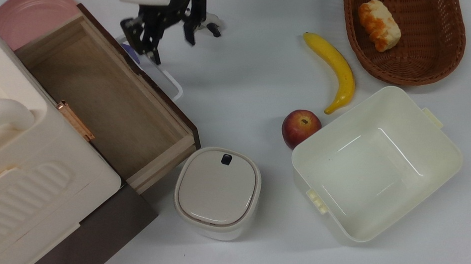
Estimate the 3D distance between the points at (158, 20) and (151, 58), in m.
0.079
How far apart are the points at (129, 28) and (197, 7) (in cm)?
12.2
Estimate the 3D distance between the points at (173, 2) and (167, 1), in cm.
7.3
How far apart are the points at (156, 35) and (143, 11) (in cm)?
4.6
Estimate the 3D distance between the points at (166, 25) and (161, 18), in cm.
1.7
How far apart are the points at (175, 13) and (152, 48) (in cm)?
6.9
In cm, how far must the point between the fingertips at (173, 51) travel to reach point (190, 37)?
3.7
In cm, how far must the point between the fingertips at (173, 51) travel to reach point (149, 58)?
4.5
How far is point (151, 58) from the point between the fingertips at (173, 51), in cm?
4.8
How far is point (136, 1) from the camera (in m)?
0.553
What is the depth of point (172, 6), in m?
0.634
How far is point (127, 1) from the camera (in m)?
0.557
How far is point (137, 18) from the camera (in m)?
0.655
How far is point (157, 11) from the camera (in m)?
0.634
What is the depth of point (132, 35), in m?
0.651
